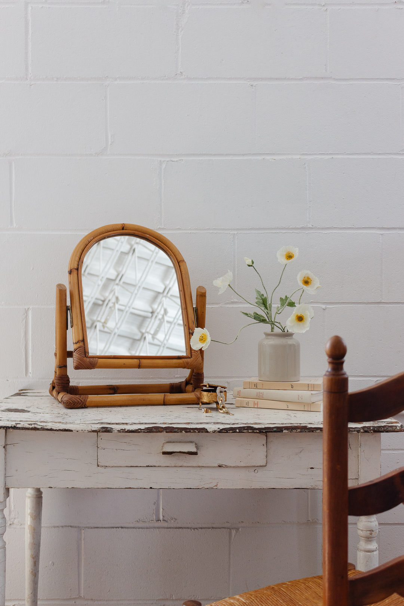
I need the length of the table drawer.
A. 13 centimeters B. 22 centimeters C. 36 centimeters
C

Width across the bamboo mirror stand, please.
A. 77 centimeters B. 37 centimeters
B

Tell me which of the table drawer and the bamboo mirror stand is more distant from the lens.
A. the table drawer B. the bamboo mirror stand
B

